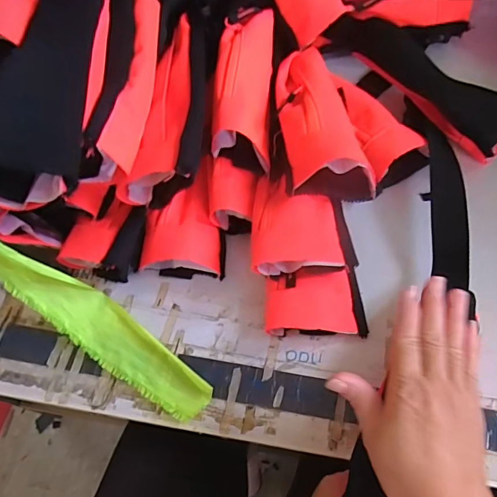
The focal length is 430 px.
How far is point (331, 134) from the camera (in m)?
0.439
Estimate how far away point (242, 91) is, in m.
0.453
